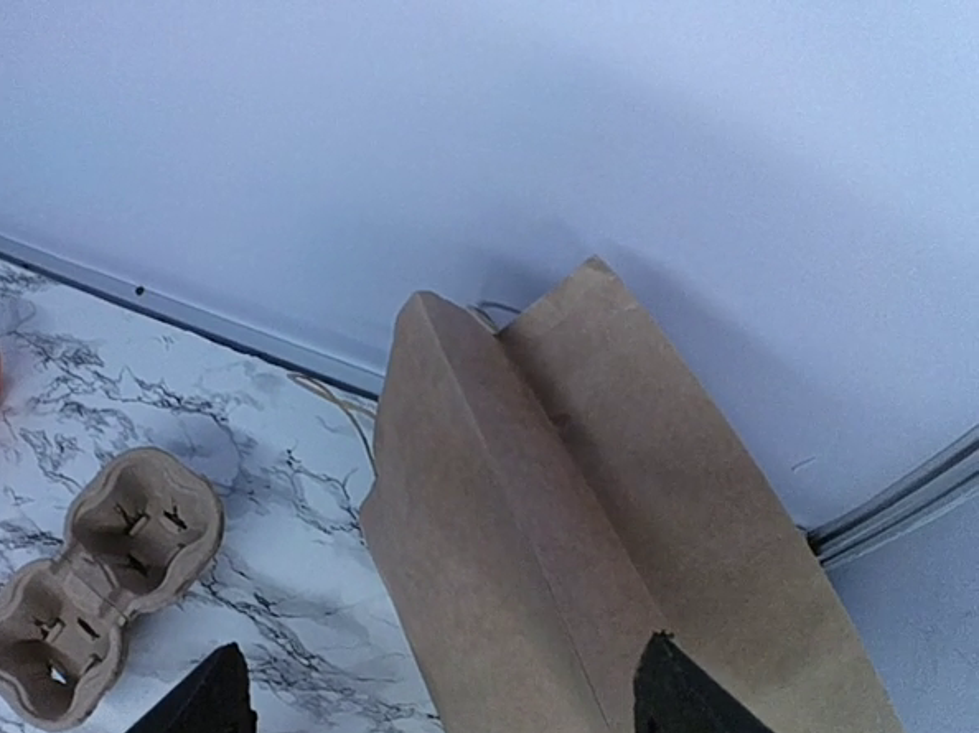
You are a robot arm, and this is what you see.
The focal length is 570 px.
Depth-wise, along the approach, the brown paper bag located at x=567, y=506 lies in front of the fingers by 0.086 m.
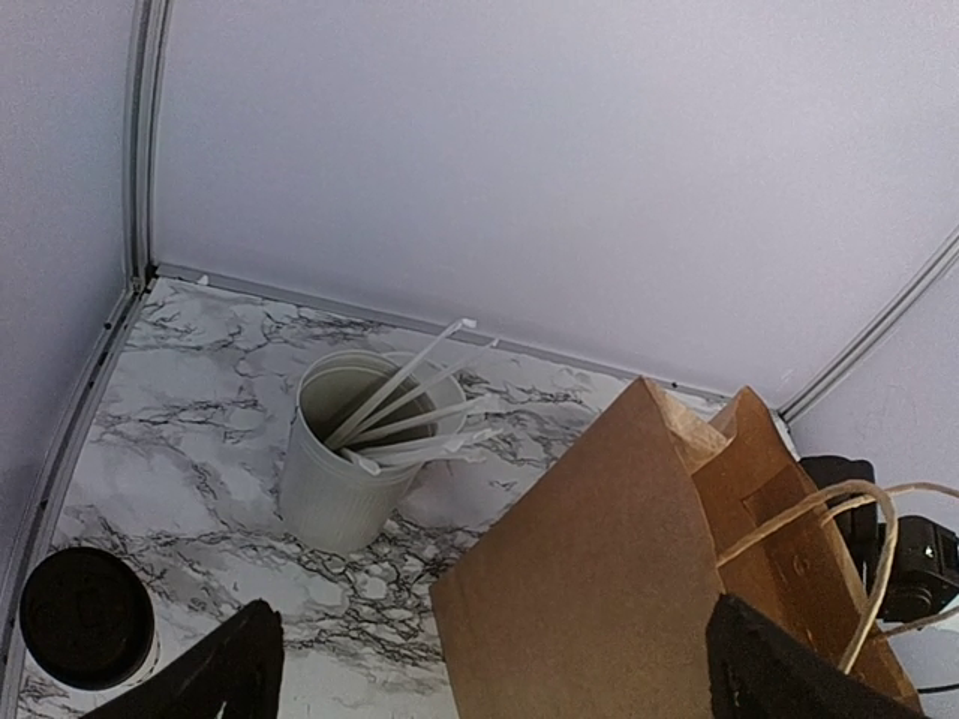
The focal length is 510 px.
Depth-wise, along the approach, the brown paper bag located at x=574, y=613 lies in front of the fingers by 0.104 m.
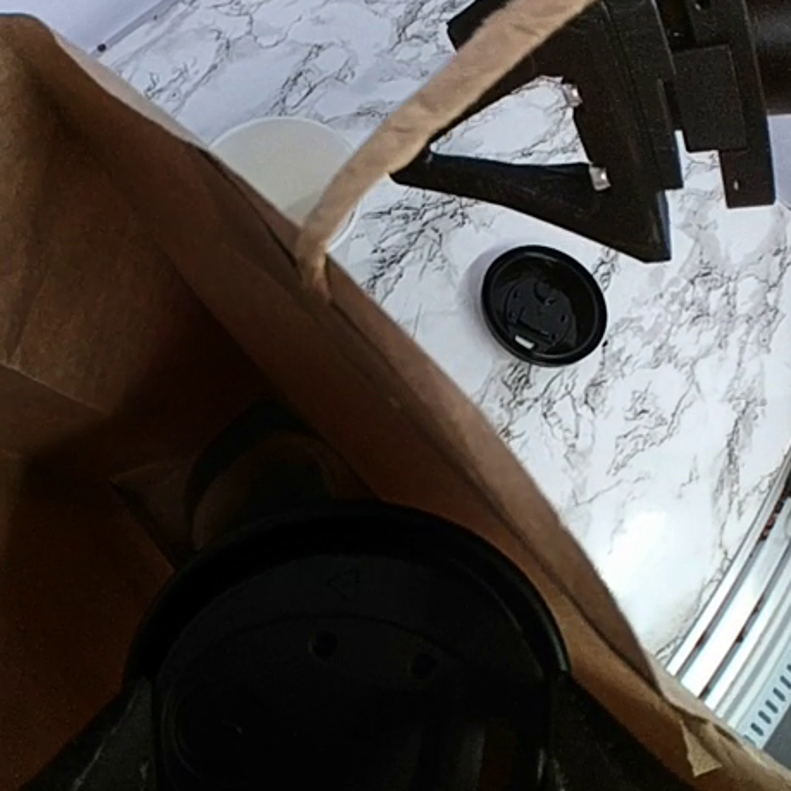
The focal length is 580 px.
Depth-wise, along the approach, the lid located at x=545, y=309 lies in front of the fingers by 0.311 m.
